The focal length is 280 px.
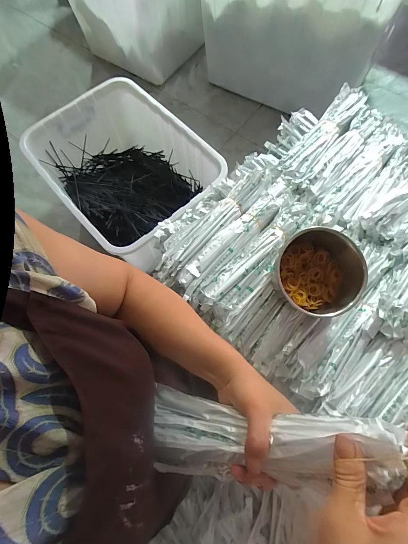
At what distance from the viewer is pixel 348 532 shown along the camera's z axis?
0.164 meters

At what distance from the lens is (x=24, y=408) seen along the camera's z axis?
18.0 cm

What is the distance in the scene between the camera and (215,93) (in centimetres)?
181.9

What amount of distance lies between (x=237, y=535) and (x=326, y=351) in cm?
73.2

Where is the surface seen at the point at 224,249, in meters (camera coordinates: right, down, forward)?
(0.037, -0.040, 0.514)

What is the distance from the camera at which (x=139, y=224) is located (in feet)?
3.865

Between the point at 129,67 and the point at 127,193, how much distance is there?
3.605ft

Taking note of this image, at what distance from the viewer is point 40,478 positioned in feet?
0.585

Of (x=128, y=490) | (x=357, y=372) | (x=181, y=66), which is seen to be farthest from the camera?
(x=181, y=66)

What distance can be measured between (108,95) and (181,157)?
15.17 inches

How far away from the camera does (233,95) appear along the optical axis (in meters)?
1.786

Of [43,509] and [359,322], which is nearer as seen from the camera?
[43,509]

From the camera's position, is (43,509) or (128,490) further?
(128,490)

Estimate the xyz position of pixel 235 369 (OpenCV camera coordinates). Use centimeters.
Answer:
(3.3, 10.3, 30.1)

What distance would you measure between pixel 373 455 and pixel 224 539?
90.9 cm

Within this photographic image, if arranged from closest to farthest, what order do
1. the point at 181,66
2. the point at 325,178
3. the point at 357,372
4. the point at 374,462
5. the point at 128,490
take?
the point at 374,462, the point at 128,490, the point at 357,372, the point at 325,178, the point at 181,66

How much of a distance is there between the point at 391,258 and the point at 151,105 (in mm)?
1058

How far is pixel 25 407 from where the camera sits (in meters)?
0.181

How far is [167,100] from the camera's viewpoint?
5.569 feet

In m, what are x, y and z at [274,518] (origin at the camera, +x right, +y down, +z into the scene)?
(0.217, 0.757, 0.873)

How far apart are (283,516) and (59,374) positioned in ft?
3.410

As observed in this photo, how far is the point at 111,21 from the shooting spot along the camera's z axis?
155.8 centimetres

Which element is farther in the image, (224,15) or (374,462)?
(224,15)
